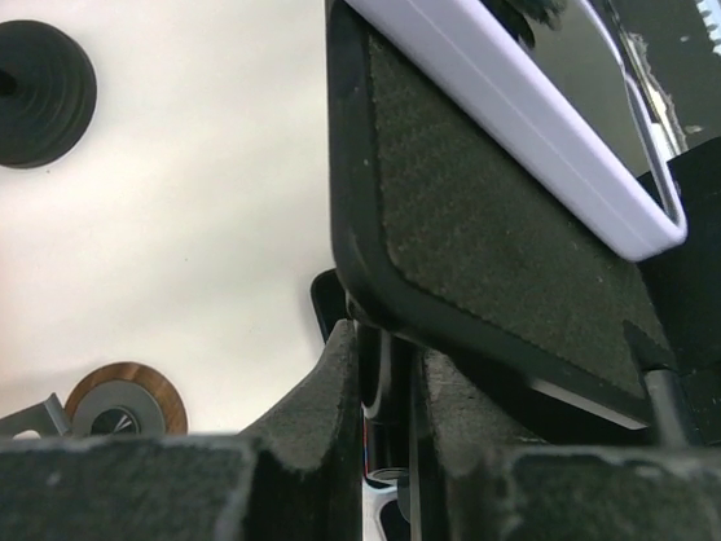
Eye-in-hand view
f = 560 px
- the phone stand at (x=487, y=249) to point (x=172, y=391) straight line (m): 0.368
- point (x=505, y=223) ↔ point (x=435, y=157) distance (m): 0.017
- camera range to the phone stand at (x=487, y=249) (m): 0.080
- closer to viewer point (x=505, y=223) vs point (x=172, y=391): point (x=505, y=223)
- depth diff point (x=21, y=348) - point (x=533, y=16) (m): 0.339
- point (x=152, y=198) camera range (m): 0.421
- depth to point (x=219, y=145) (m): 0.415
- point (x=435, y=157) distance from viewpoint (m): 0.080
